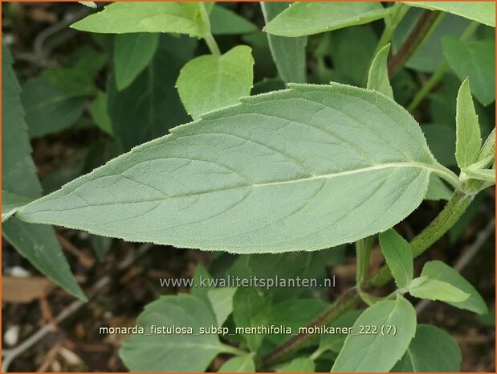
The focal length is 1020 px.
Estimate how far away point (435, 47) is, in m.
0.282
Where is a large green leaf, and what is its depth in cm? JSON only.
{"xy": [260, 177], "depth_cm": 18.2}
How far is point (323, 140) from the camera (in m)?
0.184
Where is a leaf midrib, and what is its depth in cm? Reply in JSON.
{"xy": [256, 184], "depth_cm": 18.2}
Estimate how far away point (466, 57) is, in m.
0.249
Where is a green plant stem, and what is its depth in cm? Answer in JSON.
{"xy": [377, 277], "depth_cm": 21.6}
